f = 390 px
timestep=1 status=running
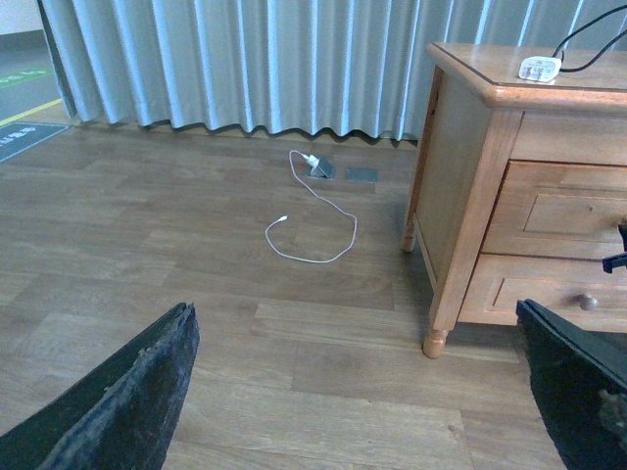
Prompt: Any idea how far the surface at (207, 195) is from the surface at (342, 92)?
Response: 29.7 in

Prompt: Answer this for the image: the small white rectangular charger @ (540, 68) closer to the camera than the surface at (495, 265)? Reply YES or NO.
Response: YES

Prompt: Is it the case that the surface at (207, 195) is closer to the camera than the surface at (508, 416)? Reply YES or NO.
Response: NO

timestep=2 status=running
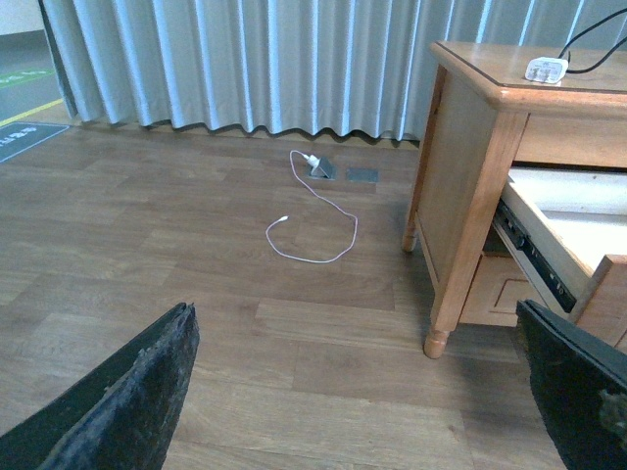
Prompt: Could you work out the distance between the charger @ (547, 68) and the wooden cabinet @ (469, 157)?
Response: 5.7 in

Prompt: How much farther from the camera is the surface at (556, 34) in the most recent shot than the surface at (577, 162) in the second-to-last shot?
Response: 35.7 in

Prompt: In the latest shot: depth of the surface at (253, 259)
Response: 40.2 in

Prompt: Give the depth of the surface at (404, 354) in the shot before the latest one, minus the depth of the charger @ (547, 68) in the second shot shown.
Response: 12.1 in

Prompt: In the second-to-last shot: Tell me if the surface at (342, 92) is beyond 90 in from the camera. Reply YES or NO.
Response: NO

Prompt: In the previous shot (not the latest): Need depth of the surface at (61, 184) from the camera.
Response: 53.3 in

